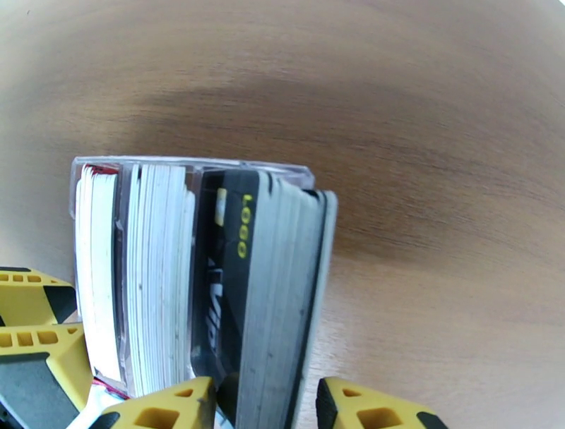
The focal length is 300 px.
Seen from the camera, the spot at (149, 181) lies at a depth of 3.3in.
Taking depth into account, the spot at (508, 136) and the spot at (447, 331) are 4.7in apart.
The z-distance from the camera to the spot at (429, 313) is 5.6in.
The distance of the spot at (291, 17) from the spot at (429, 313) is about 6.9in.
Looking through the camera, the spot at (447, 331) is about 5.6in away.
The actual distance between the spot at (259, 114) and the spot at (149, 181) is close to 2.9in.
